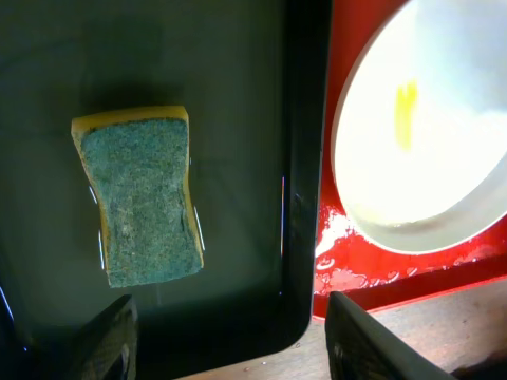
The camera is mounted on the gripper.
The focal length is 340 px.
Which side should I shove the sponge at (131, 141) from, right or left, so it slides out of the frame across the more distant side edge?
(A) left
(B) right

A

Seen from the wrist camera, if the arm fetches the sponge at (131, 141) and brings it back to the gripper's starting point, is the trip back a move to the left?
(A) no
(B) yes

A

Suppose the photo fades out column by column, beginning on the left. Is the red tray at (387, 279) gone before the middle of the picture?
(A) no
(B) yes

A

